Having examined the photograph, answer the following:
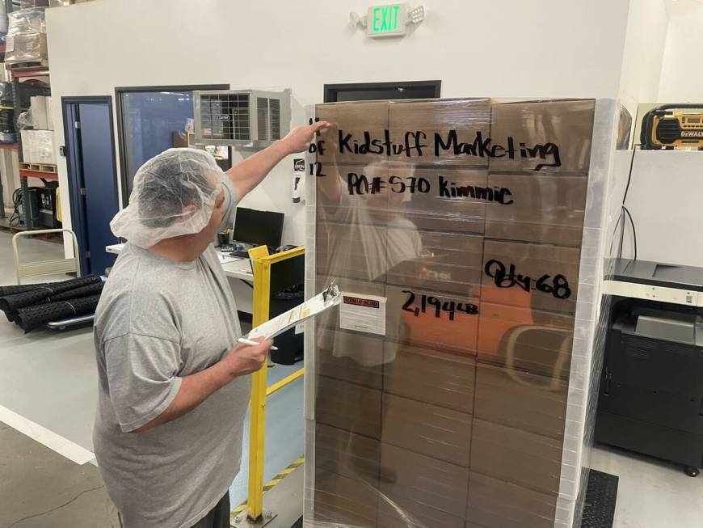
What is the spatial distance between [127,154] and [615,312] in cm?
480

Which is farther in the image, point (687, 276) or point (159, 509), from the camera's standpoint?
point (687, 276)

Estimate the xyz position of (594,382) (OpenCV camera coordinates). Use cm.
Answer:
(94, 46, 198)

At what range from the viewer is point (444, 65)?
3328 mm

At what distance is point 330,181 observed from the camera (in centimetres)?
158

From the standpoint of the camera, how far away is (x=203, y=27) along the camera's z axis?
4.49 metres

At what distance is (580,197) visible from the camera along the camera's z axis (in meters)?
1.25

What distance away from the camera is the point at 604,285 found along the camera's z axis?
162 cm

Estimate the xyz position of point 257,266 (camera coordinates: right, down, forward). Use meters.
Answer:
(-0.35, 0.01, 1.93)

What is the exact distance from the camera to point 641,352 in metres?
2.70

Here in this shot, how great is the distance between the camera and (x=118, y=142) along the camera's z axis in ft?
17.7

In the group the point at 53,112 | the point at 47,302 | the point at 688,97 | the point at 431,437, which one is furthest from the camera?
the point at 53,112

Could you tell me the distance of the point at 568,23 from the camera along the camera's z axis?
9.37 feet

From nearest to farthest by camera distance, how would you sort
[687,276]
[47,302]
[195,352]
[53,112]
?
[195,352] → [687,276] → [47,302] → [53,112]

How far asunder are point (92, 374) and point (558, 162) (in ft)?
11.8

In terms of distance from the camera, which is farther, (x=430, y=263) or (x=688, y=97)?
(x=688, y=97)

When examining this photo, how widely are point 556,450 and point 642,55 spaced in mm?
2842

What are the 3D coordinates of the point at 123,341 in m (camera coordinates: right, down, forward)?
(-0.52, 0.18, 1.17)

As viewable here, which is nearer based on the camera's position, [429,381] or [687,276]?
[429,381]

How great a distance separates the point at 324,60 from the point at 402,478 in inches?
122

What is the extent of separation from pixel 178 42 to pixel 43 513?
3928 millimetres

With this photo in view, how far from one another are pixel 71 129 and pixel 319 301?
18.9 feet

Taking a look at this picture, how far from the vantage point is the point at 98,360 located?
1314 mm
